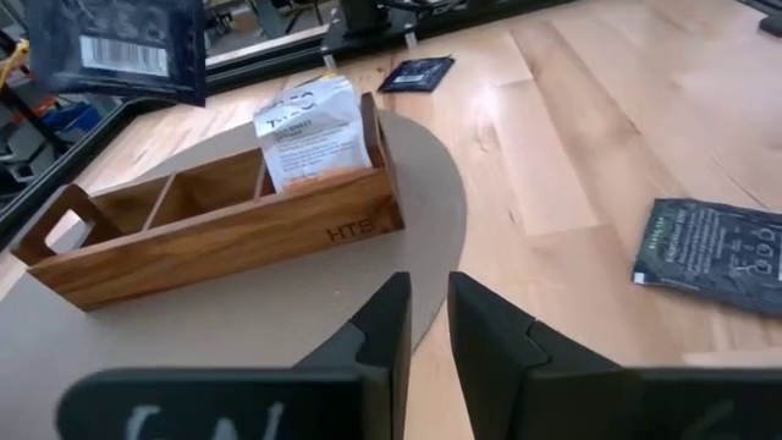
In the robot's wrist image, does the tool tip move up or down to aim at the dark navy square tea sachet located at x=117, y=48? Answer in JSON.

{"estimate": "up"}

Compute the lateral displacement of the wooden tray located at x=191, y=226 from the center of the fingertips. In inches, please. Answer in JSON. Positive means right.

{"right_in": -5.3}

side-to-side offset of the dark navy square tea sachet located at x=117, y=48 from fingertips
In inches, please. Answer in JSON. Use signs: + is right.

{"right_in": -5.3}

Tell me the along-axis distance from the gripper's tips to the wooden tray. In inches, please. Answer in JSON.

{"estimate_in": 5.1}

